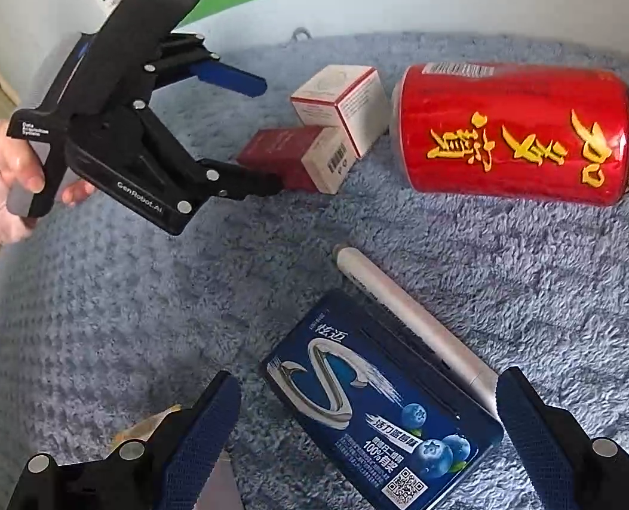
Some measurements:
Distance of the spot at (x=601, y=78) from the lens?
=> 3.9 inches
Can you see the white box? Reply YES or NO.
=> YES
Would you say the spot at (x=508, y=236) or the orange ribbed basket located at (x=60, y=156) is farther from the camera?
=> I can't tell, because I don't see any orange ribbed basket.
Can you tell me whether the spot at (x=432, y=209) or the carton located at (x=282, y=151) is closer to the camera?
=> The spot at (x=432, y=209)
